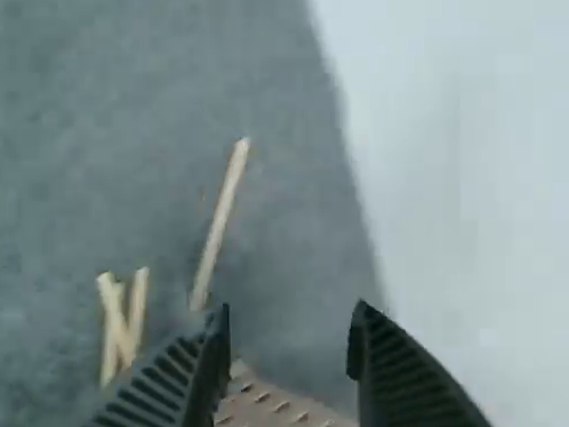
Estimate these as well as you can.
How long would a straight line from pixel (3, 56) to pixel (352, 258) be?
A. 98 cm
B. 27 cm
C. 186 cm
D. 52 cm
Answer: B.
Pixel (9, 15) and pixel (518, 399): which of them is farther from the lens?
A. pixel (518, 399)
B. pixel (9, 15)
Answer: A.
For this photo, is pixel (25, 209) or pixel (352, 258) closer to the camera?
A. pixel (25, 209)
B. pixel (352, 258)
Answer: A.
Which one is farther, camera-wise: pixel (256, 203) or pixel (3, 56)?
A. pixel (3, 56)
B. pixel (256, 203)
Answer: B.
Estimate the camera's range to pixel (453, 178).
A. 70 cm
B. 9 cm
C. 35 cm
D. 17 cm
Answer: C.
